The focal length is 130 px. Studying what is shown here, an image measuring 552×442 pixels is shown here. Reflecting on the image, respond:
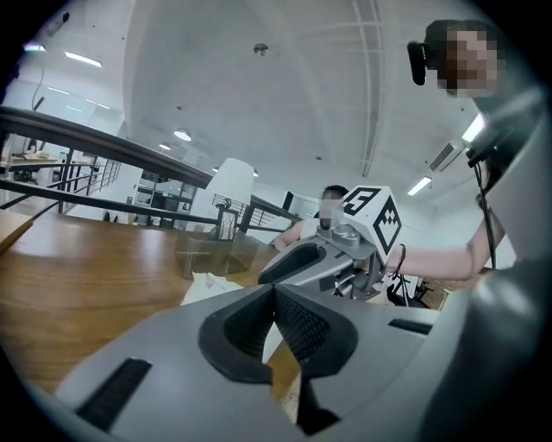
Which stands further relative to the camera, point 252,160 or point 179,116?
point 252,160

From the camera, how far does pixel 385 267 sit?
0.123 metres

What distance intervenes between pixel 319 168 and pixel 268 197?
9.199ft

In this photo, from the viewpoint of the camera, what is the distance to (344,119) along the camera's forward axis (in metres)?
2.258

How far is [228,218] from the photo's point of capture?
0.571 metres

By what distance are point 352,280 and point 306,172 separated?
5403 millimetres

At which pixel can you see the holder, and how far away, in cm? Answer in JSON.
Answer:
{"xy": [215, 250], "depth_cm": 28.2}

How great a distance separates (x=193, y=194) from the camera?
604.9cm

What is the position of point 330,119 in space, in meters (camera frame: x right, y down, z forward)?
(1.299, -2.335, 2.414)

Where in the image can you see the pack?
(208, 286)

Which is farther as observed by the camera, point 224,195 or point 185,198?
point 185,198

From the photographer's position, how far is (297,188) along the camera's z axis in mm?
5617

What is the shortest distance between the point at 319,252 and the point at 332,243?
0.067ft

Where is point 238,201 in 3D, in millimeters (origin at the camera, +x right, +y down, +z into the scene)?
(-145, -78, 514)

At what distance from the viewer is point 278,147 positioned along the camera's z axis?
4191 mm

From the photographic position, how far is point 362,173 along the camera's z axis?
3.788 m

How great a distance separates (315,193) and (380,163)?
277.0 centimetres

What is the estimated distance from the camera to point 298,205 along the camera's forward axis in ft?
20.125

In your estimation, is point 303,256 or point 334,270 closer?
point 334,270
